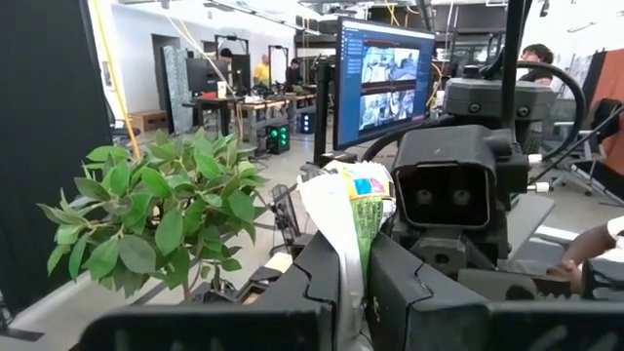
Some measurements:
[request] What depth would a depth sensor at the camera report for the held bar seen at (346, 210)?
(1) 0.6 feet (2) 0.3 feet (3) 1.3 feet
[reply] 2
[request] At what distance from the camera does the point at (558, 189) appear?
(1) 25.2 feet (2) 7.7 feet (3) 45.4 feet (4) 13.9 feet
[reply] 4
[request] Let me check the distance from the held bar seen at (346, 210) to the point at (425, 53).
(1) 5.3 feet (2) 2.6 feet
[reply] 1
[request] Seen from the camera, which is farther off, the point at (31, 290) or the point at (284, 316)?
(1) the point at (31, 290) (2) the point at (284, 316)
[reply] 1
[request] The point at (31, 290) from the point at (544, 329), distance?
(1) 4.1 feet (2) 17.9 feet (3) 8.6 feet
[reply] 3
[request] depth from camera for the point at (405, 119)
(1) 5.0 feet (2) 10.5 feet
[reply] 1
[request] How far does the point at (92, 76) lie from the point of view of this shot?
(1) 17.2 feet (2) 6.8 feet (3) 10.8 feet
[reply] 2
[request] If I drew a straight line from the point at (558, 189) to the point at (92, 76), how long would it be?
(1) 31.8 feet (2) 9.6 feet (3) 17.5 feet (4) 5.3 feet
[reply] 3
